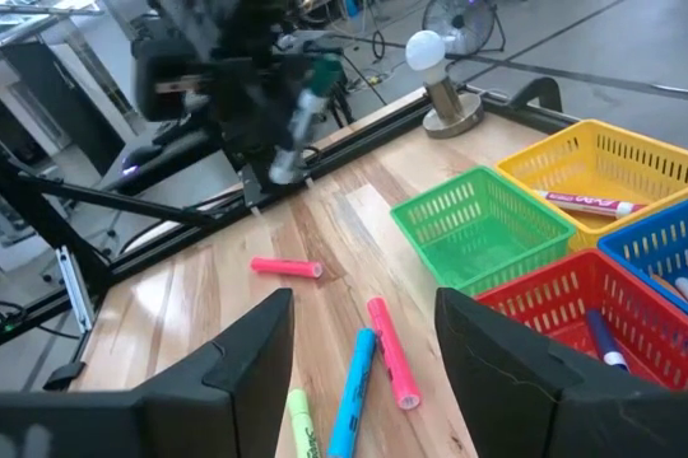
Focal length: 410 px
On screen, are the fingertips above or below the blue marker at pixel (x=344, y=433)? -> Above.
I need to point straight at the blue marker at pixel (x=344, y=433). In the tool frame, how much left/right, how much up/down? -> 0.4 cm to the right and 19.7 cm down.
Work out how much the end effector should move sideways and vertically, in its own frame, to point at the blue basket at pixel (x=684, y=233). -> 25.1 cm to the right and 5.1 cm down.
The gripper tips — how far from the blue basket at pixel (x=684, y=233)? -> 31.5 cm.
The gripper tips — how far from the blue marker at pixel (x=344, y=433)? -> 24.3 cm.
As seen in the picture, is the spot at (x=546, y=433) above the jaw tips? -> No.
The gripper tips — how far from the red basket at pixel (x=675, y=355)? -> 24.8 cm.
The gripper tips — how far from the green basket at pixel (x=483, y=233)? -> 36.9 cm.
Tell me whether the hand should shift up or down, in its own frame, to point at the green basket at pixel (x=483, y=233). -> Down.
